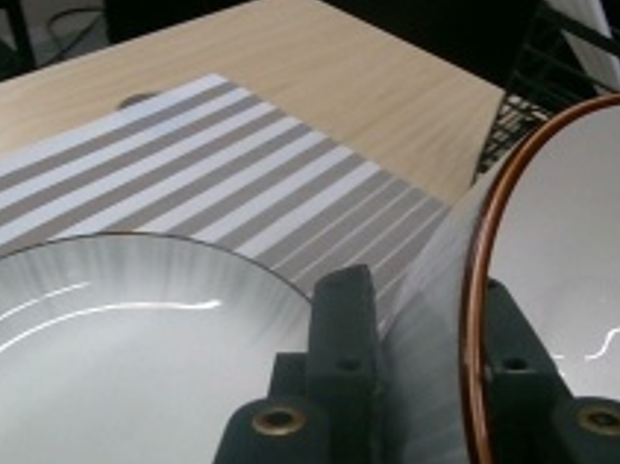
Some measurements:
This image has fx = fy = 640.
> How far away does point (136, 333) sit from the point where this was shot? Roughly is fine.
Depth: 283 millimetres.
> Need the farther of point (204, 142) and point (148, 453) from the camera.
Point (204, 142), by depth.
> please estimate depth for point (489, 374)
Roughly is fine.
It's about 76 millimetres away.
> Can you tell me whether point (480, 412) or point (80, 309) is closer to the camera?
It's point (480, 412).
